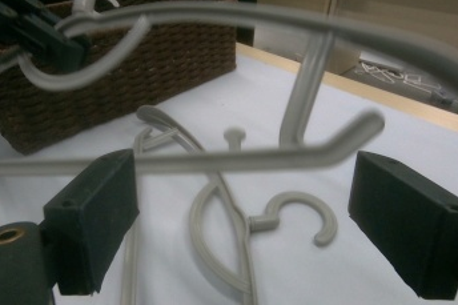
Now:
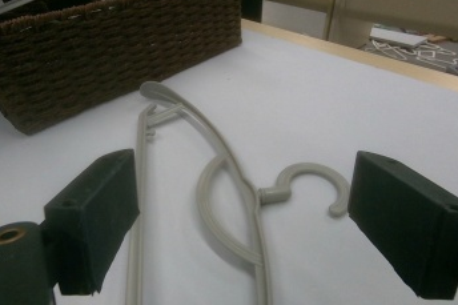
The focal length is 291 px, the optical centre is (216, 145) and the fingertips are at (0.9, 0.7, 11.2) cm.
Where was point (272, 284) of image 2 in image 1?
out of view
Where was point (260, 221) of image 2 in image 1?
[249, 249]
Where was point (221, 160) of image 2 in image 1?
[214, 187]
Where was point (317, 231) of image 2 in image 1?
[304, 259]
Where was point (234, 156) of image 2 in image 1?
[226, 183]
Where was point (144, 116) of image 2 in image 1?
[140, 139]
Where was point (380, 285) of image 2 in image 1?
out of view
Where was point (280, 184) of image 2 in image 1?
[269, 212]
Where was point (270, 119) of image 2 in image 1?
[261, 146]
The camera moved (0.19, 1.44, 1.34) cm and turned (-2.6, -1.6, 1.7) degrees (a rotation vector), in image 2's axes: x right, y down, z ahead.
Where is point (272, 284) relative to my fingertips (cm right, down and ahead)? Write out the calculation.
Same point in image 1: out of view, so can't triangulate
Estimated depth: about 19.8 cm
Right of the camera: about 3.9 cm
Down from the camera: about 9.6 cm
From the fingertips = (right, down, depth) - fingertips = (3.9, 9.6, 19.8) - (0.9, 0.7, 11.2) = (3.0, 8.9, 8.6) cm
Between the fingers? no
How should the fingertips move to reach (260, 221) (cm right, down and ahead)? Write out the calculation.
Same point in image 1: (249, 249)
Lens distortion: small
With the camera's turn undone = (249, 249) rotated by (2.6, 1.6, -1.7) degrees = (260, 234)
Parallax in y = 234 - 221 = 13 px
Pixels from centre = 234 - 145 = 89 px
Depth = (focal length * move down - pixels from centre * move ahead) / parallax = (291 * 1.44 - 89 * 1.34) / 13 = (419.04 - 119.26) / 13 = 299.78 / 13 = 23.1 cm
Right of the camera = (x - centre x) * depth / focal length = (260 - 216) * 23.1 / 291 = 3.5 cm
Down from the camera = (y - centre y) * depth / focal length = (221 - 145) * 23.1 / 291 = 6.0 cm
From the fingertips = (right, down, depth) - fingertips = (3.5, 6.0, 23.1) - (0.9, 0.7, 11.2) = (2.6, 5.3, 11.9) cm
Between the fingers? no
